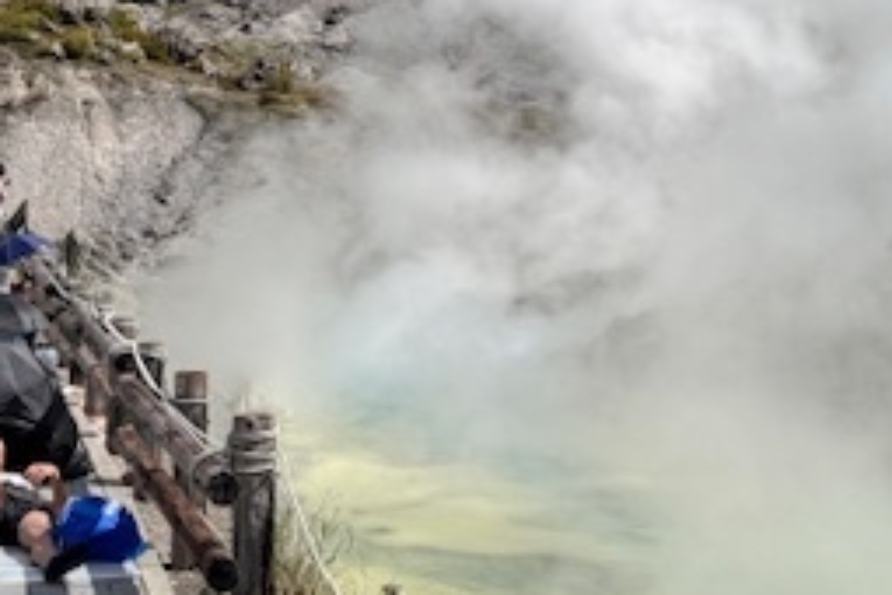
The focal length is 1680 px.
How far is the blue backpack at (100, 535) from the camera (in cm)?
719.1
